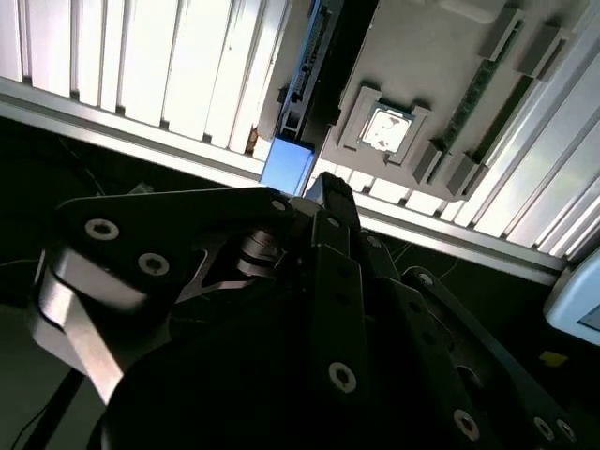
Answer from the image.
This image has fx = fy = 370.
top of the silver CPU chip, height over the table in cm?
2.0 cm
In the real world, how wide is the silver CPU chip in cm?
3.4 cm
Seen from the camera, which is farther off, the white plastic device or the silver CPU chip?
the white plastic device
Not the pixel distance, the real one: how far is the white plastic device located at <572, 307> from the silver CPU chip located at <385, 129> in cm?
29.0 cm
